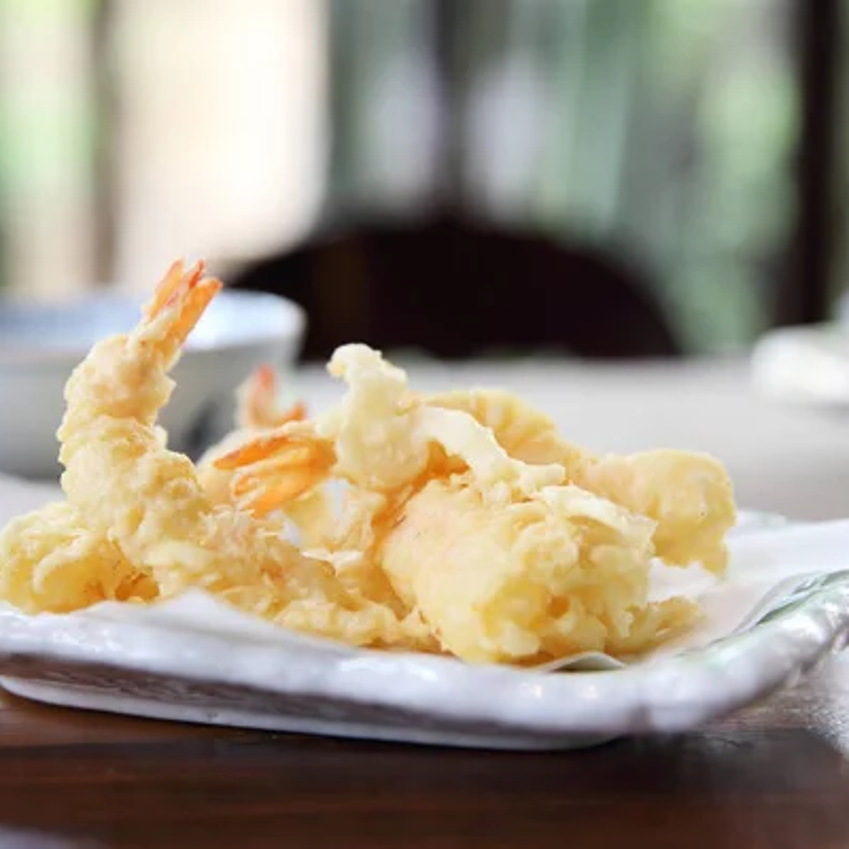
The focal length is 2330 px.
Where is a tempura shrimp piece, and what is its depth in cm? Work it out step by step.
Position in the image: (175, 493)
Edges: (85, 361), (349, 642)
Apparent size = sqrt((349 - 85)^2 + (642 - 361)^2) = 386 px
True size: about 7.9 cm
Depth = focal length * true size / apparent size = 2330 * 7.9 / 386 = 47.7 cm
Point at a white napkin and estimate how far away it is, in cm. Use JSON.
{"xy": [729, 597], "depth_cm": 50.8}
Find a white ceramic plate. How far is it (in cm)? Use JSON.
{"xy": [323, 678], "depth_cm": 44.8}
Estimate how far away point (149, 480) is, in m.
0.48
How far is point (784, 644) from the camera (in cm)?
44.7
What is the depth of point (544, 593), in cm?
45.6
